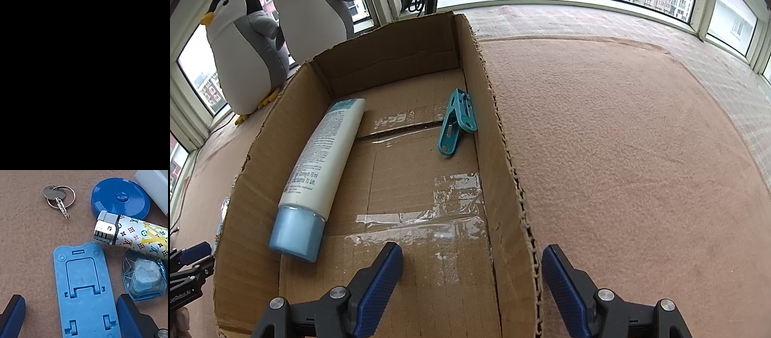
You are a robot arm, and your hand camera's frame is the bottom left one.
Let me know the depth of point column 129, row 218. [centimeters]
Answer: 12.2 centimeters, roughly.
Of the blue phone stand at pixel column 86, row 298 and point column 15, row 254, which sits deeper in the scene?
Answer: point column 15, row 254
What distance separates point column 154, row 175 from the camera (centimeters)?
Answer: Somewhere near 13.4 centimeters.
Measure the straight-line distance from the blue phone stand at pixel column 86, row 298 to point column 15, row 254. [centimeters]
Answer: They're about 6.3 centimeters apart.
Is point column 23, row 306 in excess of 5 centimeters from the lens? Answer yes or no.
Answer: Yes
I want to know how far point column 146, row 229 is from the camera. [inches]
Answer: Depth: 4.6 inches.
